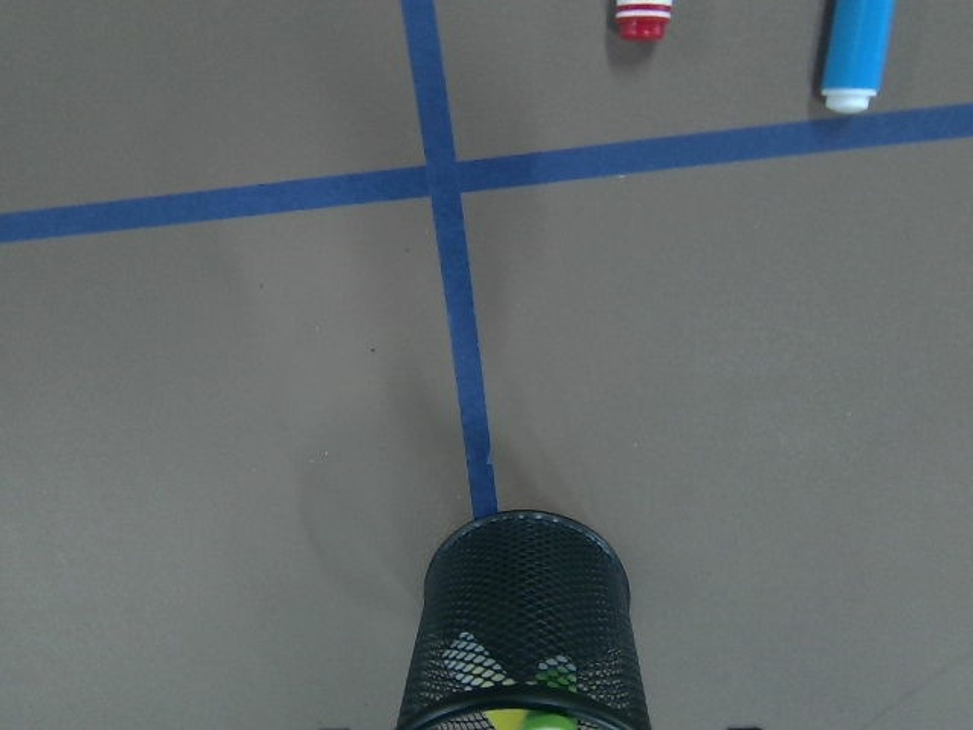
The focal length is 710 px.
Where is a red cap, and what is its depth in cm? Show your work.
Position in the image: (633, 29)
Opposite edges: (619, 28), (665, 28)
Span in the image = 665 - 619 = 46 px
Actual span: about 1.3 cm
Distance = focal length * actual span / span in the image = 710 * 1.3 / 46 = 20.1 cm
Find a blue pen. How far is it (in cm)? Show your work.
Position in the image: (839, 87)
Opposite edges: (829, 50), (885, 59)
Span in the image = sqrt((885 - 829)^2 + (59 - 50)^2) = 57 px
Actual span: about 1.5 cm
Distance = focal length * actual span / span in the image = 710 * 1.5 / 57 = 18.7 cm
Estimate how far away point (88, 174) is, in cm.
24.0
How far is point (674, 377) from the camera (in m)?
0.25
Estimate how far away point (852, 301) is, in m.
0.24
